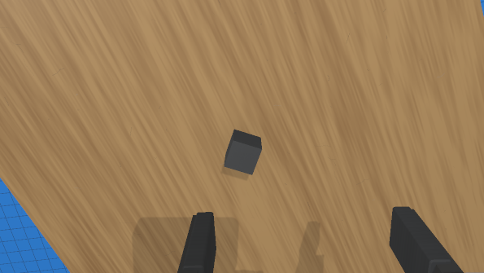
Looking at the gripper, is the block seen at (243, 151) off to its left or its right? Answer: That's left.
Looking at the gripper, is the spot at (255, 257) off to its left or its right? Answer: That's left.
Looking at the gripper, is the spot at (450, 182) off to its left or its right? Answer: That's right.
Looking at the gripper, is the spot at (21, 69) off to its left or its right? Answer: That's left.
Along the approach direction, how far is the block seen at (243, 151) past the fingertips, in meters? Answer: 0.076 meters forward.
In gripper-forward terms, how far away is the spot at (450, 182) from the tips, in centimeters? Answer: Roughly 9.9 centimeters ahead of the tips.
